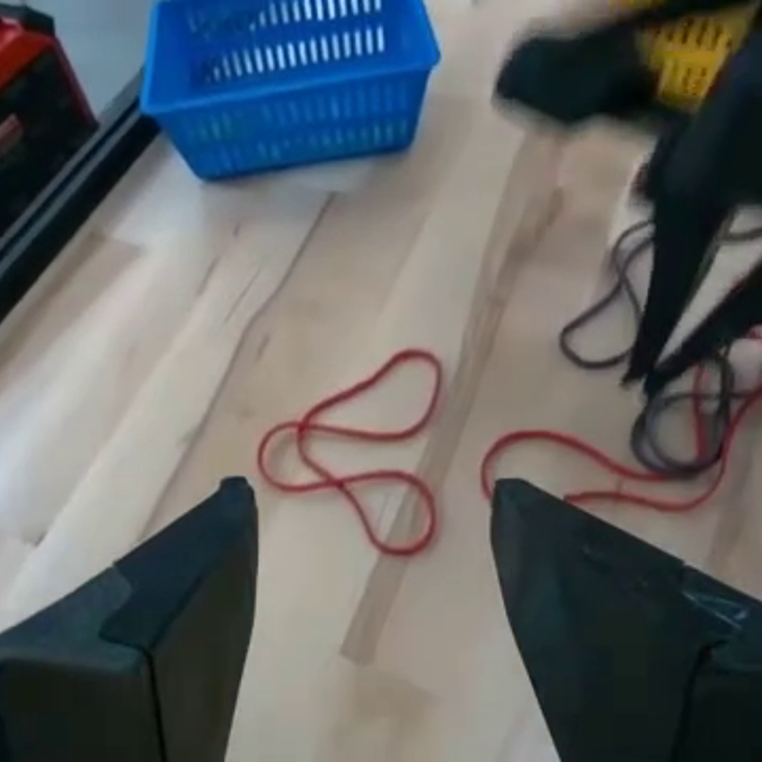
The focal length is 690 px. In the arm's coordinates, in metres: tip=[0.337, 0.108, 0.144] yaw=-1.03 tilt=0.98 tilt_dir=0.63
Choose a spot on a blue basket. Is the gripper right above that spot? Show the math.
Blue basket: pixel (348, 49)
Where the gripper would land: (407, 704)
Offset right in the image ≈ -0.008 m
Offset up in the image ≈ 0.373 m
Image right, in the arm's axes = (cos(yaw), sin(yaw)) = (cos(-1.03), sin(-1.03)) = (0.515, -0.857)
Image up, in the arm's axes = (-sin(yaw), cos(yaw)) = (0.857, 0.515)
Move = offset right × image right + offset up × image up = -0.008 × (0.515, -0.857) + 0.373 × (0.857, 0.515) = (0.316, 0.199) m
Goal = tip + move = (0.337, 0.108) + (0.316, 0.199) = (0.653, 0.307) m
Length of the move = √(0.316² + 0.199²) = 0.373 m
Lined up (within 0.02 m)? 0.373 ≥ 0.02, so no
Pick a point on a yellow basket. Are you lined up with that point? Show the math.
Yellow basket: pixel (686, 45)
Where the gripper would land: (407, 704)
Offset right in the image ≈ 0.168 m
Offset up in the image ≈ 0.301 m
Image right, in the arm's axes = (cos(yaw), sin(yaw)) = (cos(-1.03), sin(-1.03)) = (0.515, -0.857)
Image up, in the arm's axes = (-sin(yaw), cos(yaw)) = (0.857, 0.515)
Move = offset right × image right + offset up × image up = 0.168 × (0.515, -0.857) + 0.301 × (0.857, 0.515) = (0.344, 0.011) m
Goal = tip + move = (0.337, 0.108) + (0.344, 0.011) = (0.681, 0.119) m
Length of the move = √(0.344² + 0.011²) = 0.344 m
Lined up (within 0.02 m)? 0.344 ≥ 0.02, so no
